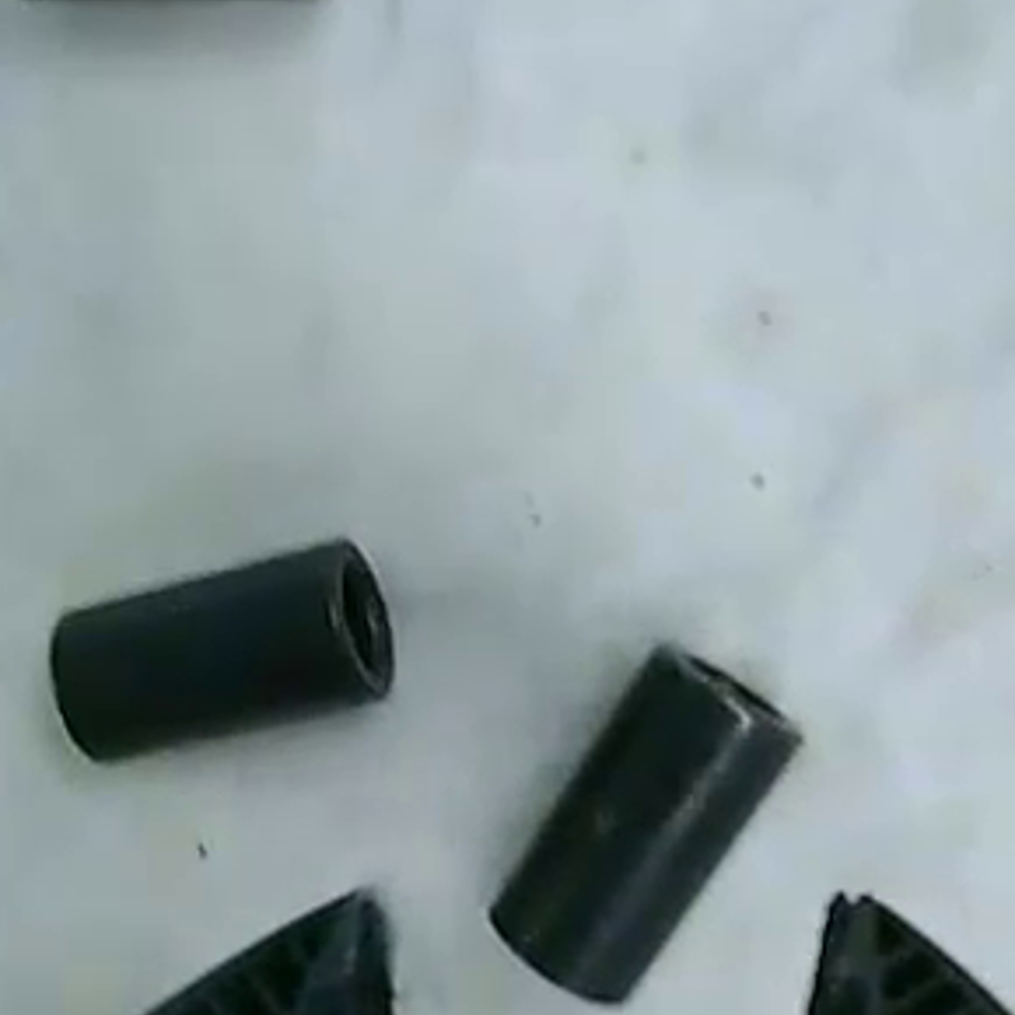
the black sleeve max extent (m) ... 0.038
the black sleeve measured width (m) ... 0.018
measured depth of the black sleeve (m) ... 0.167
